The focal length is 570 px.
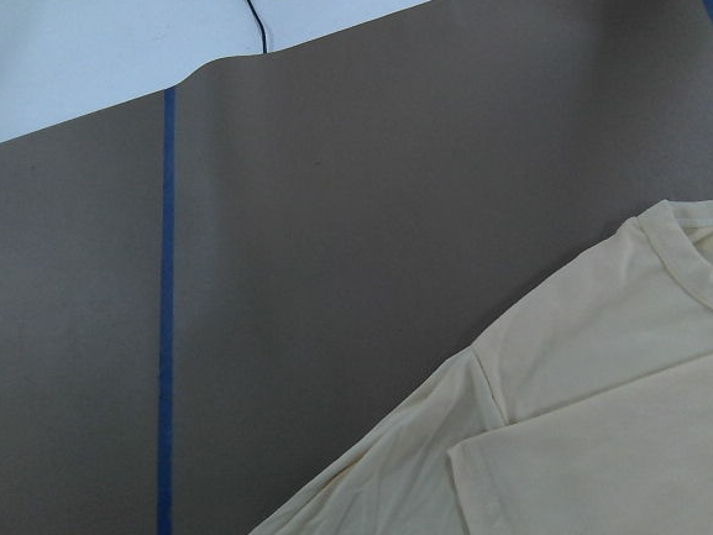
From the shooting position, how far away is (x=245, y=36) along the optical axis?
633 millimetres

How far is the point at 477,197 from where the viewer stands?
362 mm

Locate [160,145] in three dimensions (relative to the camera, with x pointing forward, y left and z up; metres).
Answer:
(0.464, 0.158, 0.098)

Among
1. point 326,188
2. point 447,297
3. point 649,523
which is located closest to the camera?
point 649,523

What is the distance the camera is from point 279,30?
62.2cm

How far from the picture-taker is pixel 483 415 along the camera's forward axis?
310 millimetres

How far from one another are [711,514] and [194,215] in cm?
36.2

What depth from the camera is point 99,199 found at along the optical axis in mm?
461

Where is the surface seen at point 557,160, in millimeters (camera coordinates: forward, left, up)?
(356, -127, 68)

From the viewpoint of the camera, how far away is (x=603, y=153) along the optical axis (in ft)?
1.14

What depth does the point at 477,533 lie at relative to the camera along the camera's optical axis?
0.29 metres

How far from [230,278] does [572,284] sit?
0.22m

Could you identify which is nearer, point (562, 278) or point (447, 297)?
point (562, 278)

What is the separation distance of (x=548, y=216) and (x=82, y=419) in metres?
0.33

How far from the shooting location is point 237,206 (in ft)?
1.37

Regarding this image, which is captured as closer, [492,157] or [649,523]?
[649,523]

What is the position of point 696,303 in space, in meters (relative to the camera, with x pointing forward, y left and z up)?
(0.298, -0.180, -0.019)

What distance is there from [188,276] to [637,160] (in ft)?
1.00

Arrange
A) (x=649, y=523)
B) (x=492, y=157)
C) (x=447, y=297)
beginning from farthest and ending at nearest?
(x=492, y=157) > (x=447, y=297) > (x=649, y=523)

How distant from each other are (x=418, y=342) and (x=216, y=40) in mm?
469

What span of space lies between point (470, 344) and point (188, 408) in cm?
18.2

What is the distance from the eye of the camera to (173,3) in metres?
0.68

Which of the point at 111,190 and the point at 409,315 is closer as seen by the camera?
the point at 409,315
